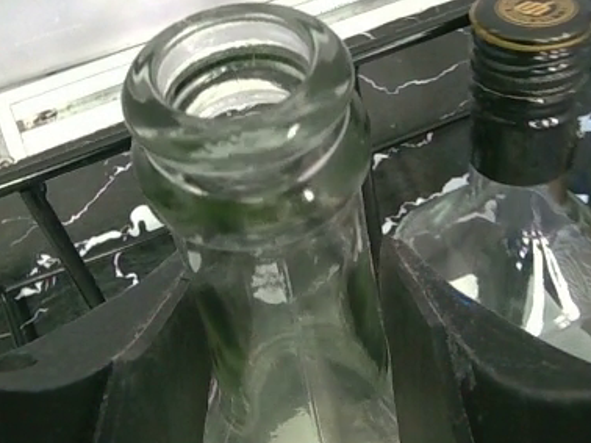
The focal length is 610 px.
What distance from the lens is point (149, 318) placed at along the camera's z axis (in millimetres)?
94

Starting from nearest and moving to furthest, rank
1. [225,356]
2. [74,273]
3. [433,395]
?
[433,395]
[225,356]
[74,273]

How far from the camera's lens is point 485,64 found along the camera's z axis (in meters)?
0.15

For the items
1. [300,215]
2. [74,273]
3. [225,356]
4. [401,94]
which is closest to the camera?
[300,215]

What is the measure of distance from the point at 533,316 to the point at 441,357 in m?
0.11

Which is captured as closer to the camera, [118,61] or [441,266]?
[441,266]

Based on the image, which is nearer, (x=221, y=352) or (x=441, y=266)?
(x=221, y=352)

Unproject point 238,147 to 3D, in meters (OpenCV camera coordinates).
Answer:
(-0.010, -0.013, 0.104)

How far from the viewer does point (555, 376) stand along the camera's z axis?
2.73 inches

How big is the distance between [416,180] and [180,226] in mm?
268

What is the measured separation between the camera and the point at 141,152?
11.0 centimetres

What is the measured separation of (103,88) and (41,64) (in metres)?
0.04

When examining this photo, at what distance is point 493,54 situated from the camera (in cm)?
14.2

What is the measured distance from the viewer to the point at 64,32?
34.7cm

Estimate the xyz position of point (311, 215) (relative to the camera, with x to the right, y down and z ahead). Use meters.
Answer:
(0.003, -0.001, 0.115)

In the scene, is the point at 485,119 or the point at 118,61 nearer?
the point at 485,119

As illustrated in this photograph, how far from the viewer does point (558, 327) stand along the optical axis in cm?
19.0

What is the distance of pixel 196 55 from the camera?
11.8 centimetres

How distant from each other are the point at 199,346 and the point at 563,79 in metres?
0.10

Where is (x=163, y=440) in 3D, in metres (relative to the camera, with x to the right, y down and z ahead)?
(-0.020, 0.033, 0.095)

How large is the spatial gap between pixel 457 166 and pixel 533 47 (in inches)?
9.34

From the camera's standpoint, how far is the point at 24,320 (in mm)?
340

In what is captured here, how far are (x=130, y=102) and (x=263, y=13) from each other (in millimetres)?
31
